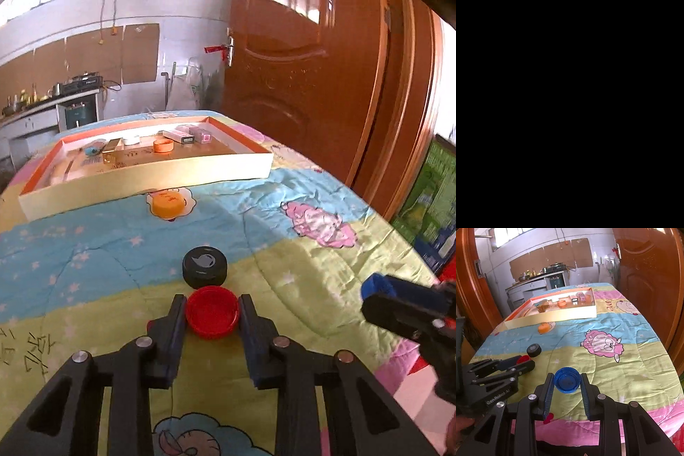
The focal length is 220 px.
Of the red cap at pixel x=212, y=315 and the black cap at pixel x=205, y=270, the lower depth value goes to the red cap.
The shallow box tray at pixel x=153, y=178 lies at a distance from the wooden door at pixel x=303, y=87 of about 65 centimeters.
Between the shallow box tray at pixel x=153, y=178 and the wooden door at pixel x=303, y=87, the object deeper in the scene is the wooden door.
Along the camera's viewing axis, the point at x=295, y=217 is 21 centimeters out.
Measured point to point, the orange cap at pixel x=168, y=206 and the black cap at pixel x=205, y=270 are 8 centimeters apart.
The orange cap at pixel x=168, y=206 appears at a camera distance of 18 centimeters.
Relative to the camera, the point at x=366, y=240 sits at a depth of 20 centimeters.
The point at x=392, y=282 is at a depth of 11 centimeters.
